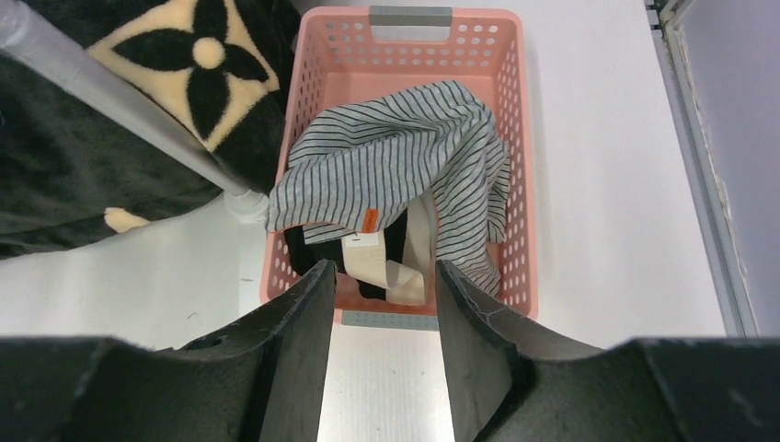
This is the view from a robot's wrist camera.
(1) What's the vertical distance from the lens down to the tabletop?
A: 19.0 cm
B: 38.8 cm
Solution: B
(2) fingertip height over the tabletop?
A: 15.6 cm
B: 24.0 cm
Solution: B
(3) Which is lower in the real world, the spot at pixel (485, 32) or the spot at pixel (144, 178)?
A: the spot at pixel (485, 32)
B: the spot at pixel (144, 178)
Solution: A
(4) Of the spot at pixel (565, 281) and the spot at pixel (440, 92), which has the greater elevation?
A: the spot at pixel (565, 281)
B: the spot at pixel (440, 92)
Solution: B
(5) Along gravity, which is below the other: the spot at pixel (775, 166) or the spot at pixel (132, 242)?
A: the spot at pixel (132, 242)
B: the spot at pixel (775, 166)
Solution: A
